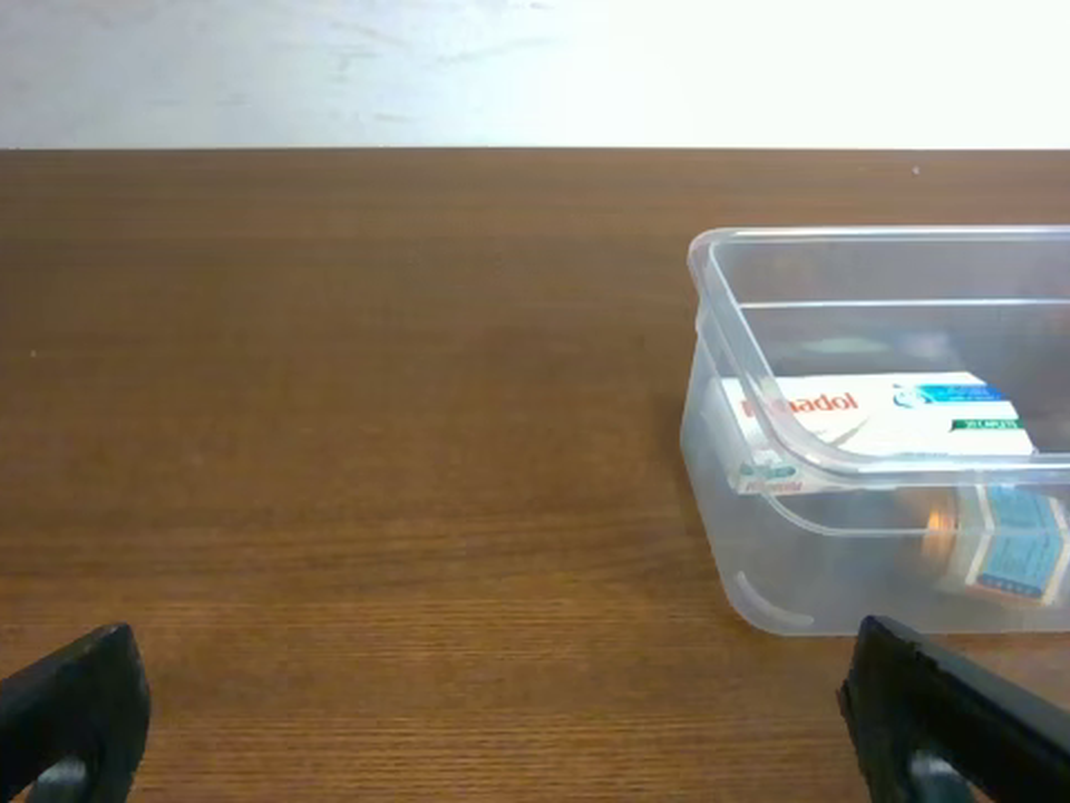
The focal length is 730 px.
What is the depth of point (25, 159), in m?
0.555
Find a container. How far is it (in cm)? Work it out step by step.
Location: (1048, 311)
Edge pixels: (947, 227), (950, 629)
Span in pixels = sqrt((950 - 947)^2 + (629 - 227)^2) = 402 px
Actual span ≈ 15.7 cm
Distance = focal length * actual span / span in pixels = 730 * 15.7 / 402 = 28.5 cm
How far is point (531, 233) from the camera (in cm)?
48.2
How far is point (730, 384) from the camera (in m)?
0.233
